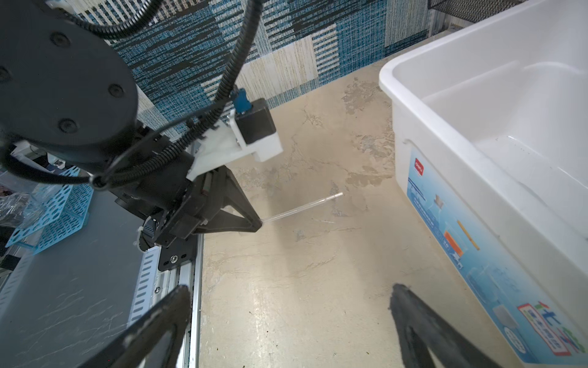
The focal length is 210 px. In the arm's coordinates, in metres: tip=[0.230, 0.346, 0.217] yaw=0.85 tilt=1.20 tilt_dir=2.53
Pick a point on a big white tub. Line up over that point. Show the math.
Big white tub: at (487, 92)
Where the gripper would land: (335, 344)
Offset right in the image ≈ 0.250 m
Offset up in the image ≈ 0.241 m
Image right, in the arm's axes = (cos(yaw), sin(yaw)) = (cos(0.85), sin(0.85)) = (0.660, 0.751)
Image up, in the arm's axes = (-sin(yaw), cos(yaw)) = (-0.751, 0.660)
Move = offset right × image right + offset up × image up = 0.250 × (0.660, 0.751) + 0.241 × (-0.751, 0.660) = (-0.016, 0.347) m
Target = tip + move = (0.230, 0.346) + (-0.016, 0.347) = (0.214, 0.693) m
Distance to move = √((-0.016)² + 0.347²) = 0.347 m
Lined up already (within 0.02 m)? 0.347 ≥ 0.02, so no
